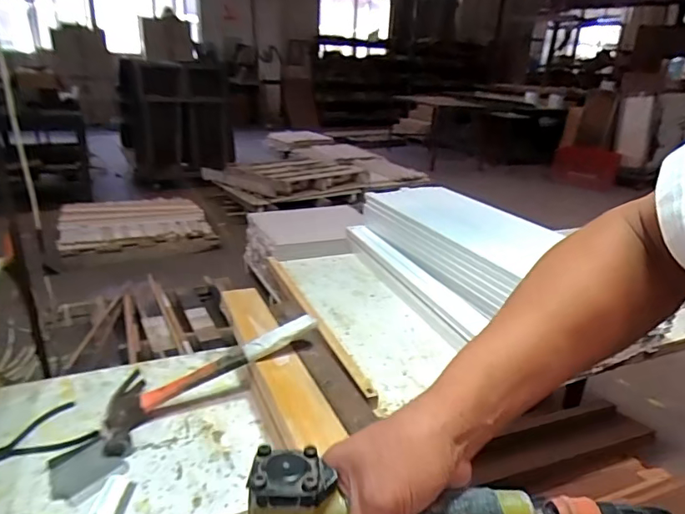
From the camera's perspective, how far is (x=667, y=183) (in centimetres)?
29.9

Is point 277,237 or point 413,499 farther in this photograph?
point 277,237

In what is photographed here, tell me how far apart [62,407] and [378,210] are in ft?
2.403

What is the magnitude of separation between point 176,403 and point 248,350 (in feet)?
0.405

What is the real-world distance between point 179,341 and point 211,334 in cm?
12.8

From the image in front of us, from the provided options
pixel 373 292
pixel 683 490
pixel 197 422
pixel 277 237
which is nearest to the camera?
pixel 197 422

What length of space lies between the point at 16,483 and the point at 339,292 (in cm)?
62.0

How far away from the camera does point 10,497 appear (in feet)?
1.683

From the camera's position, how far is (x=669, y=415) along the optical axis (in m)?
1.662

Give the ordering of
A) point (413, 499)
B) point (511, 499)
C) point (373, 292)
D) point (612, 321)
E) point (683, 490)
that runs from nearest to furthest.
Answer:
point (413, 499) < point (511, 499) < point (612, 321) < point (373, 292) < point (683, 490)

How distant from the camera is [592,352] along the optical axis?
0.327 meters

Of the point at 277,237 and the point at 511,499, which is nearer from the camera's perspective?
the point at 511,499

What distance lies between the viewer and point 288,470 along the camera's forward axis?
285 mm

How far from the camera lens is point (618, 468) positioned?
1440 mm

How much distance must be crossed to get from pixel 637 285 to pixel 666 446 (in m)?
1.709

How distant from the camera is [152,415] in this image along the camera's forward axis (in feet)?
2.084

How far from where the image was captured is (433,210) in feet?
3.647

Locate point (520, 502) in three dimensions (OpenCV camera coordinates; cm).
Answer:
(10.8, 14.9, 29.7)

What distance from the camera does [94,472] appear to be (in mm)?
546

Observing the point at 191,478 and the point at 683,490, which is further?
the point at 683,490

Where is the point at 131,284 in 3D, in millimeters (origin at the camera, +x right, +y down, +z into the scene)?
(-1065, 141, 2469)

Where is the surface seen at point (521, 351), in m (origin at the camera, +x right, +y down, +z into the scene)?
(0.117, 0.062, 0.318)

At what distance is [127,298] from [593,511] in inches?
86.89
